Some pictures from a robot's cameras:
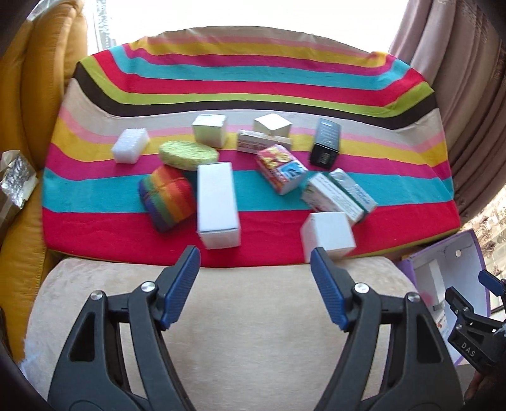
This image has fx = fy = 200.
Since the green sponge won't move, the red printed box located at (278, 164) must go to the left in the image to meet it.
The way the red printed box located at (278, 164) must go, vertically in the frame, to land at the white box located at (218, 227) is down.
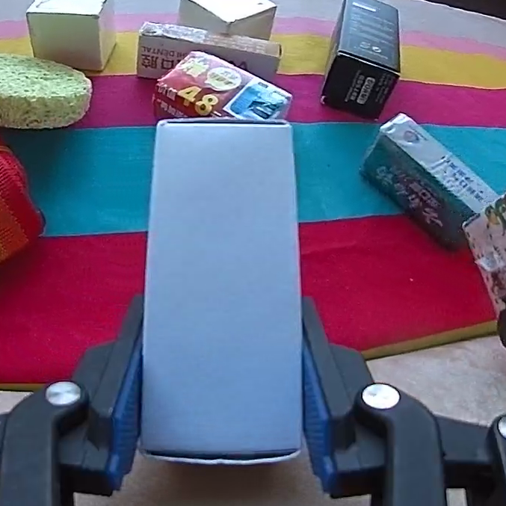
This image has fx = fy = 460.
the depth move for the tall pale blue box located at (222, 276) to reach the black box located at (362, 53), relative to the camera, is farther
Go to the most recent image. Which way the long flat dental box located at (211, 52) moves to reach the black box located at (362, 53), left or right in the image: right.
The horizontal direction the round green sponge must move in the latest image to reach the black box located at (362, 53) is right.
